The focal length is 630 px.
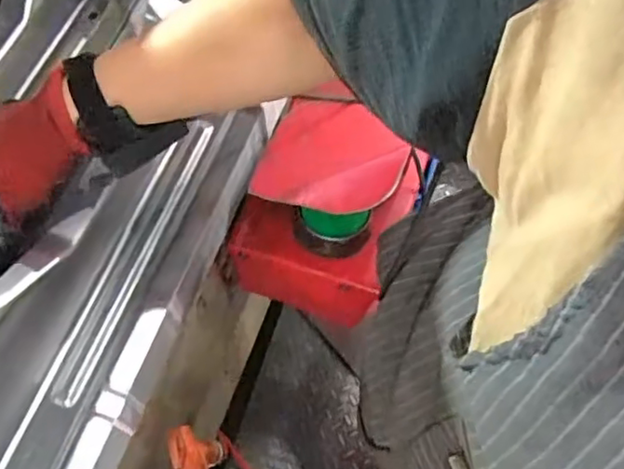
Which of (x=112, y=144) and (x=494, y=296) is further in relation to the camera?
(x=112, y=144)

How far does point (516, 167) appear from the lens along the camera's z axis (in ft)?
0.81

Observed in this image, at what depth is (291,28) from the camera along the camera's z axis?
375mm

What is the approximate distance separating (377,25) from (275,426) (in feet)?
3.53

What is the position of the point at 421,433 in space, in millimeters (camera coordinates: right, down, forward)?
(76, 137, 433)

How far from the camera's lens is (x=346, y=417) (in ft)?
4.18

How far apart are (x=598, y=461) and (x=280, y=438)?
1082 mm

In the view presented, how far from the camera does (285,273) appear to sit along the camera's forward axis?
60.6cm

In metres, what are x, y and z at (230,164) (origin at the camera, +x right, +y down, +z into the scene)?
(-0.071, -0.061, 0.545)

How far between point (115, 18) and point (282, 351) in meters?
0.86

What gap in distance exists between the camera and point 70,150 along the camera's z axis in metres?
0.44

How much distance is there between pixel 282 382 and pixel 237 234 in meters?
0.76

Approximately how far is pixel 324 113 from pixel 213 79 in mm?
190

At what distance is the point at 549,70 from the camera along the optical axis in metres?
0.21

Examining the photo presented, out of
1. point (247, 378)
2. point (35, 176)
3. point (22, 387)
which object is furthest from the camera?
point (247, 378)

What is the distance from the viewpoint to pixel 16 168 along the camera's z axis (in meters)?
0.44

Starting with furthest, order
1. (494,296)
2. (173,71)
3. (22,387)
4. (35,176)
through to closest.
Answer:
1. (22,387)
2. (35,176)
3. (173,71)
4. (494,296)

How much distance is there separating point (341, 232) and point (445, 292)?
0.17 metres

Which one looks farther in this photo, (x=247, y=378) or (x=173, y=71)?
(x=247, y=378)

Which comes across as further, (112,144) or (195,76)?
(112,144)

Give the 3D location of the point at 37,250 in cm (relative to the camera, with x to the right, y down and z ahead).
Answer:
(-21.1, 1.2, 48.3)

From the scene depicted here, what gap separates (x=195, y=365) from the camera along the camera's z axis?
639mm

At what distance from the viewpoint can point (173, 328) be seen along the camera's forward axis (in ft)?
1.61
